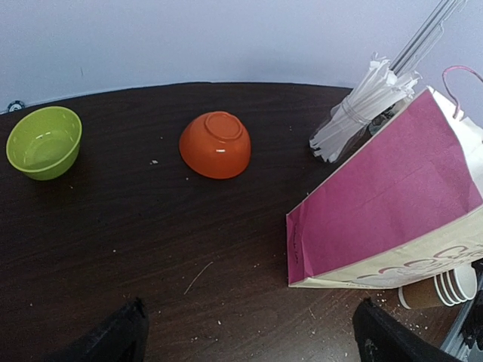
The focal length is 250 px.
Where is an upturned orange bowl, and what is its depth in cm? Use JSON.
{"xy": [215, 143], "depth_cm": 34.7}
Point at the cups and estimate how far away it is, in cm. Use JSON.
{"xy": [444, 286], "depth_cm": 28.5}
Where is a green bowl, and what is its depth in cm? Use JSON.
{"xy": [44, 142], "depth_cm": 28.5}
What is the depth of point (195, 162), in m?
0.36
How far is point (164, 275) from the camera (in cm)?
28.0
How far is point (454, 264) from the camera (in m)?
0.22
